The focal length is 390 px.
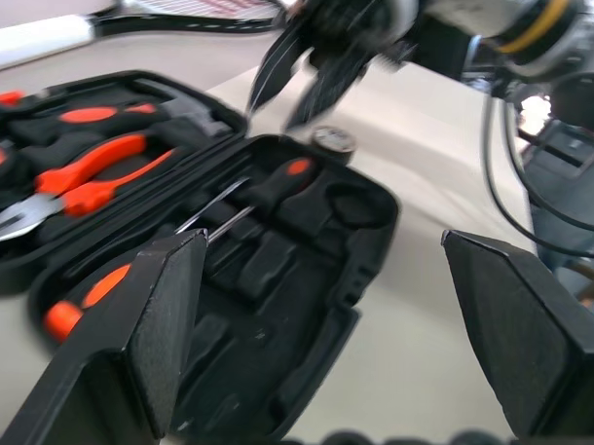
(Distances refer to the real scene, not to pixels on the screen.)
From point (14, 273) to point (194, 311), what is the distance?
14.0 cm

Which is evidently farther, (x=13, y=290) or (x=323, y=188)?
(x=323, y=188)

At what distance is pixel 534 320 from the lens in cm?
6.7

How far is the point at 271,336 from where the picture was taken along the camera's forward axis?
0.202 metres

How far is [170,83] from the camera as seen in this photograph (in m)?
0.351

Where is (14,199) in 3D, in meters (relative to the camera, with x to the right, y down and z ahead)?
(-0.161, -0.013, 0.216)

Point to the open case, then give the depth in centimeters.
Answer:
[306,311], 22.0 centimeters

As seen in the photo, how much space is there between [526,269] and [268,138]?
26.9 centimetres

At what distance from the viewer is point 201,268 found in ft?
0.328

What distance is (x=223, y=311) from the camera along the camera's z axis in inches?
8.10

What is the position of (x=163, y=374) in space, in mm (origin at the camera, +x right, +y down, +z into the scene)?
(-25, 28, 71)

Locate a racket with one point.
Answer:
[170, 10]

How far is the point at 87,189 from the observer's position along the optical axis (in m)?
0.228

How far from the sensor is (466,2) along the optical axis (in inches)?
9.74

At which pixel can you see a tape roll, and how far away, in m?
(332, 140), 0.350 m

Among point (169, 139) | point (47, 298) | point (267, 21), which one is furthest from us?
point (267, 21)

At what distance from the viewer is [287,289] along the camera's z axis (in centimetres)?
23.1

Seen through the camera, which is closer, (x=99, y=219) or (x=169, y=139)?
(x=99, y=219)

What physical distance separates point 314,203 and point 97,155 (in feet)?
0.497

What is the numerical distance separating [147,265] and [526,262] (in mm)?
74
